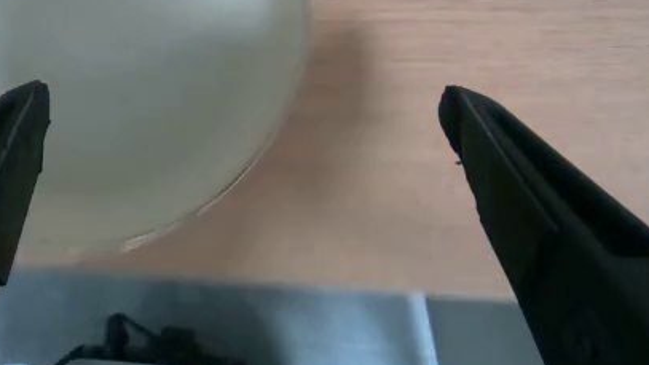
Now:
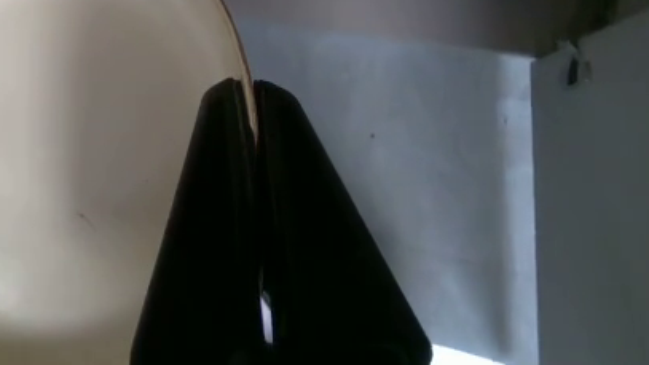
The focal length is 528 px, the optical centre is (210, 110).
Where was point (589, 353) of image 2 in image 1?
out of view
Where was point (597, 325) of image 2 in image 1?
out of view
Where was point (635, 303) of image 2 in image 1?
out of view
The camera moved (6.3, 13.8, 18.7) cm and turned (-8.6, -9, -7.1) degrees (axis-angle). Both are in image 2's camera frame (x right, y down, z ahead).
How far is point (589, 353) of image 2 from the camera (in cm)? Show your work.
Same point in image 1: out of view, so can't triangulate
Depth by eye ≈ 41.8 cm
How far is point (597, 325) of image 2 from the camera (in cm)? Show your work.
Same point in image 1: out of view, so can't triangulate
Depth by eye ≈ 40.4 cm
